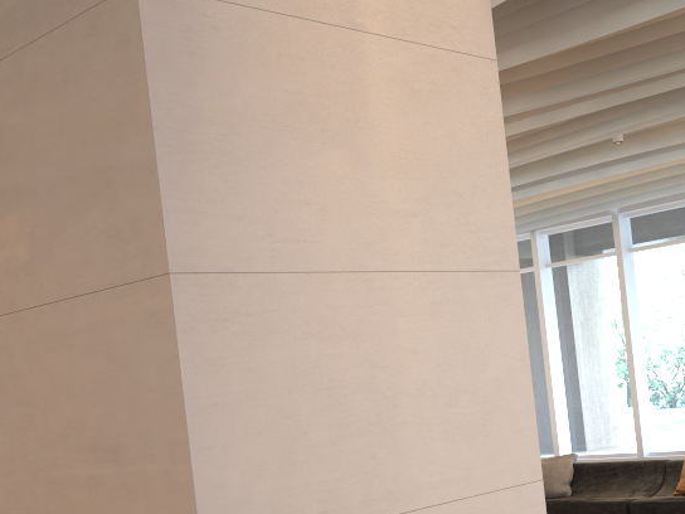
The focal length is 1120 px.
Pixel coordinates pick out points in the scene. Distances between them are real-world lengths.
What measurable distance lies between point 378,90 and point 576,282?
13152 mm

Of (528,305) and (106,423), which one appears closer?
(106,423)

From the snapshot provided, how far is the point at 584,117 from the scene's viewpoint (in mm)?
9737

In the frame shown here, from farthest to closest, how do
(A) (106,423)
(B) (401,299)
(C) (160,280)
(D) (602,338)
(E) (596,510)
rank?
(D) (602,338)
(E) (596,510)
(B) (401,299)
(A) (106,423)
(C) (160,280)

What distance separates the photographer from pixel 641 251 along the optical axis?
590 inches

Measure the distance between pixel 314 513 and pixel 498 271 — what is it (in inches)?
39.1

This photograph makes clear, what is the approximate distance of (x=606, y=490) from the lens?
1019cm

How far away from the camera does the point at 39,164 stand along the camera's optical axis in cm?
282

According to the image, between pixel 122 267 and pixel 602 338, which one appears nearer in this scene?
pixel 122 267

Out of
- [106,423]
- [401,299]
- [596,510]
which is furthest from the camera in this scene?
[596,510]

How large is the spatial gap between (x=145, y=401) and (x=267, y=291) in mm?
377

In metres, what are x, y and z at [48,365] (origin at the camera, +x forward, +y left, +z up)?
(2.81, 0.73, -0.27)

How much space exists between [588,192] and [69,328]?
12.3 metres

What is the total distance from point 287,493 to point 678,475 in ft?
26.3

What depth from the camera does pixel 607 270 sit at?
50.4 ft

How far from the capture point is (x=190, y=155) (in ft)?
8.33

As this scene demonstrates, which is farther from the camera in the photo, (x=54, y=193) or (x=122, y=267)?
(x=54, y=193)

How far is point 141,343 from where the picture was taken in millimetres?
2521

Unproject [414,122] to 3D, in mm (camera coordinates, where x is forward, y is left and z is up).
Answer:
(3082, -198, 359)

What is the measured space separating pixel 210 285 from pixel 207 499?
0.47 metres

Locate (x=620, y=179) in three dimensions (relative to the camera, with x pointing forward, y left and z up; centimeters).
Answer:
(1394, -346, 96)

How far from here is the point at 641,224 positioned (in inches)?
590

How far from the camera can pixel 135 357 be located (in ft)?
8.34
